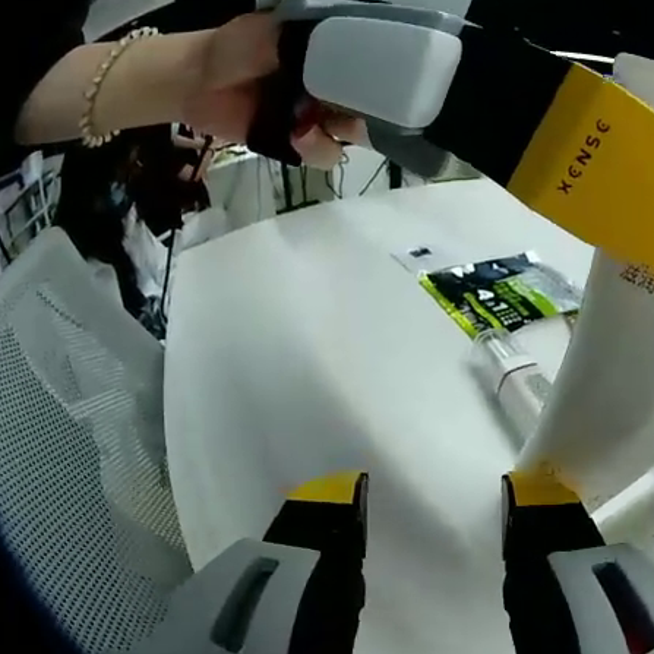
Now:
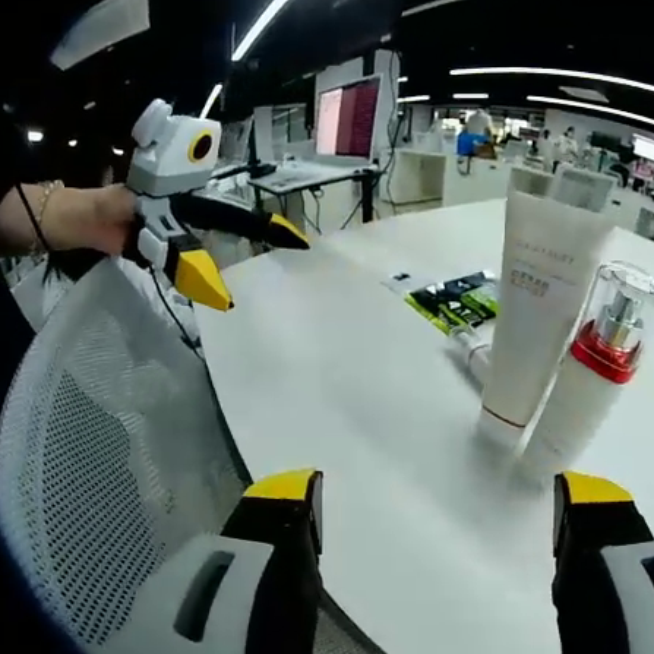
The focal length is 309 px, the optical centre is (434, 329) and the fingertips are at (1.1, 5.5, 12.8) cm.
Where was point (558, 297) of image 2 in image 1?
out of view
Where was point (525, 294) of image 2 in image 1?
out of view
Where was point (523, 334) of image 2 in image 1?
[630, 375]
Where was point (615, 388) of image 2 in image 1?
out of view
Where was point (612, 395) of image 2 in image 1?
out of view
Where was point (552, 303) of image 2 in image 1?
out of view
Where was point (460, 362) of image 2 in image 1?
[487, 387]
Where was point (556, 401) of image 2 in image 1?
out of view
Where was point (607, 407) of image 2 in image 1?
out of view
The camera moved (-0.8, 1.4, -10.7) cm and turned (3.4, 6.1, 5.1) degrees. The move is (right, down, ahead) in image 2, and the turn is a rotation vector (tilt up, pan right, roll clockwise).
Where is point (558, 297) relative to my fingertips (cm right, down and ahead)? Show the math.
Same point in image 1: out of view, so can't triangulate
Depth ~ 15.8 cm
Right of the camera ~ 6.7 cm
Down from the camera ~ -1.7 cm
Offset = (right, down, depth) - fingertips = (6.7, -1.7, 15.8) - (1.1, 5.5, 12.8) = (5.6, -7.2, 3.0) cm
Between the fingers? no
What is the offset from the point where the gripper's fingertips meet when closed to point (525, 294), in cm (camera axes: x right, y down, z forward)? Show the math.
Same point in image 1: out of view, so can't triangulate
Depth ~ 16.9 cm
Right of the camera ~ 5.2 cm
Down from the camera ~ -2.0 cm
Offset = (right, down, depth) - fingertips = (5.2, -2.0, 16.9) - (1.1, 5.5, 12.8) = (4.1, -7.5, 4.1) cm
Between the fingers? no
